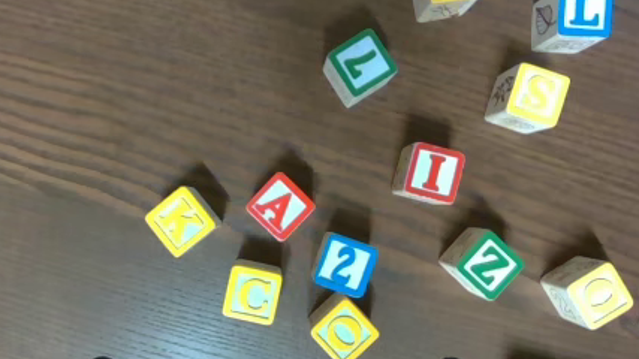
Query: To bring the yellow block at (183, 220) toward the green-faced cube at (359, 63), should the gripper drag it rightward in the image?
Result: yes
Query: If y grows downward from the top of the photo, does the green-faced cube at (359, 63) have a bigger y than the blue-framed block at (335, 281)?
Result: no
Query: If the camera image were flipped horizontally, on which side of the green-faced cube at (359, 63) would the yellow block at (183, 220) appear, right or left?
Result: right
Query: If this image were a map with north pointing up, which of the yellow block at (183, 220) or the green-faced cube at (359, 63) would lie further north?
Result: the green-faced cube
